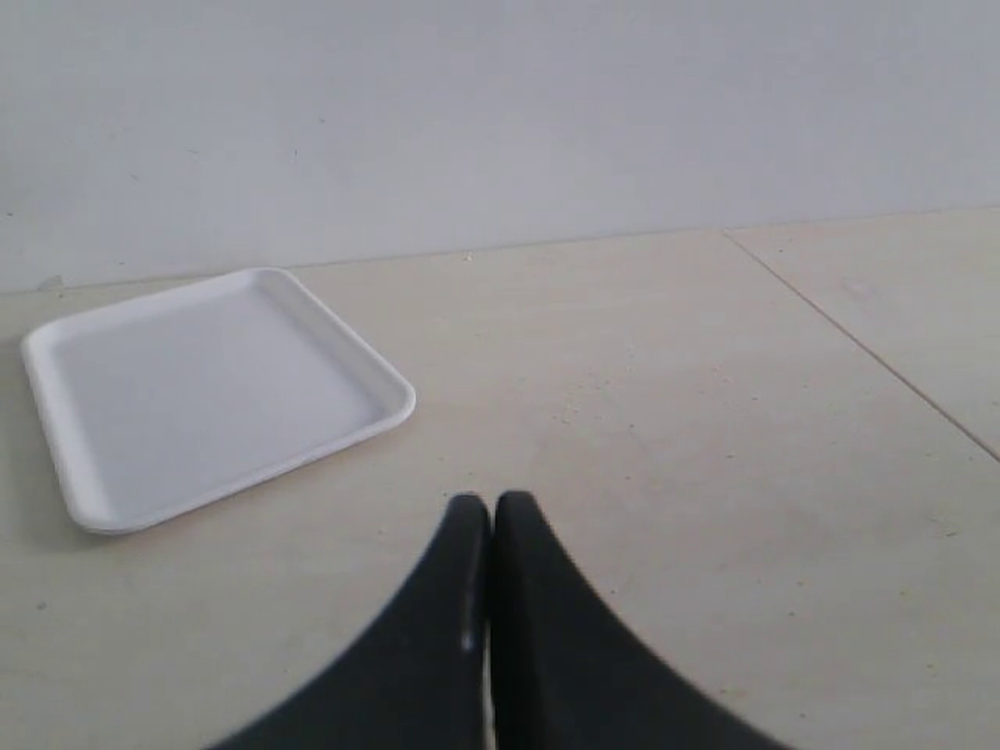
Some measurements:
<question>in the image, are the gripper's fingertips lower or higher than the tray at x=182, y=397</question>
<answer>Lower</answer>
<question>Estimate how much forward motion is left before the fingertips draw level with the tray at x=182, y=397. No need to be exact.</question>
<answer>Approximately 14 in</answer>
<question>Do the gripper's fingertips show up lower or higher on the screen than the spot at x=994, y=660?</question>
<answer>Higher</answer>
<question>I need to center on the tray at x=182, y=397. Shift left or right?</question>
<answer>Left</answer>
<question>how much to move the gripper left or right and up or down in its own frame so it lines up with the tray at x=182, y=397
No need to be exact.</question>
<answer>Left 8 in; down 5 in</answer>
